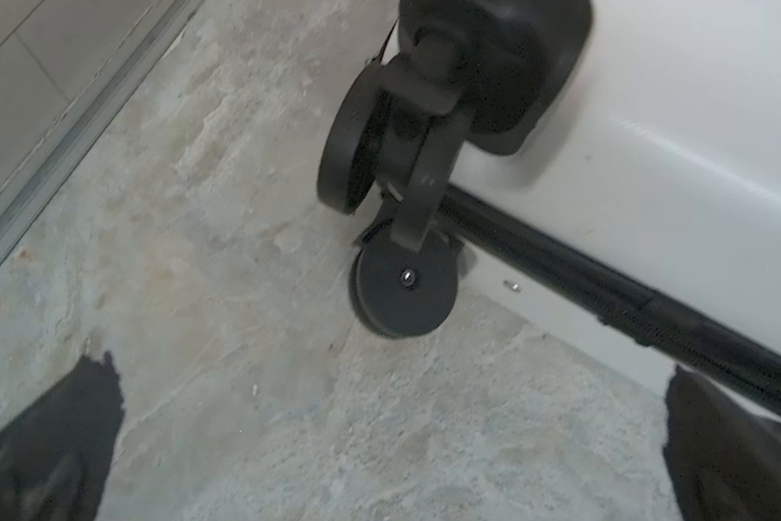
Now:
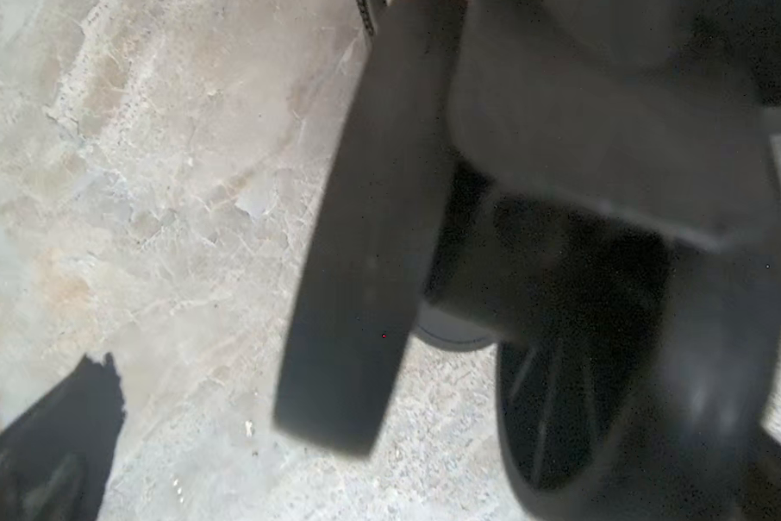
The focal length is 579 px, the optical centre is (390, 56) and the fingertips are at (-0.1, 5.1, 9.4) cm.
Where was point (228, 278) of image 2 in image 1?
[260, 287]
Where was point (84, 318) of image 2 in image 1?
[166, 295]
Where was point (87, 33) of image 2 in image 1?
[206, 125]
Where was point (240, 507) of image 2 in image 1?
[239, 443]
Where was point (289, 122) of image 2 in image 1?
[315, 197]
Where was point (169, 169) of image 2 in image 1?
[237, 213]
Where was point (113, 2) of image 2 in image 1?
[224, 110]
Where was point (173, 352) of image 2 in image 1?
[217, 328]
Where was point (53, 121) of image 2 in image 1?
[175, 172]
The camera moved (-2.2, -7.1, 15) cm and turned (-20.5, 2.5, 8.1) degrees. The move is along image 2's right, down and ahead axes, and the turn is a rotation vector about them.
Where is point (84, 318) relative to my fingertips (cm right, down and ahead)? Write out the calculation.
Same point in image 1: (166, 295)
Lens distortion: small
Corrected for the turn = (166, 295) rotated by (20.5, -2.5, -8.1) degrees = (176, 106)
Shift in y = 106 - 318 = -212 px
Pixels from centre = 106 - 56 = 50 px
Depth = (focal length × move down - pixels from centre × move ahead) / shift = (579 × (-7.1) - 50 × 15) / (-212) = (-4110.9 - 750) / (-212) = -4860.9 / (-212) = 22.9 cm
Right of the camera ≈ -12.1 cm
Down from the camera ≈ 9.6 cm
Offset = (right, down, depth) - fingertips = (-12.1, 9.6, 22.9) - (-0.1, 5.1, 9.4) = (-12.0, 4.5, 13.5) cm
Between the fingers? no
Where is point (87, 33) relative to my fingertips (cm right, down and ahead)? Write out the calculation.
Same point in image 1: (206, 125)
Lens distortion: small, but non-square pixels can throw off triangulation
Depth ≈ 24.5 cm
Right of the camera = (x - centre x) × depth / focal length = (87 - 390) × 24.5 / 579 = -12.8 cm
Down from the camera = (y - centre y) × depth / focal length = (33 - 56) × 24.5 / 579 = -1.0 cm
Offset = (right, down, depth) - fingertips = (-12.8, -1.0, 24.5) - (-0.1, 5.1, 9.4) = (-12.7, -6.1, 15.1) cm
Between the fingers? no
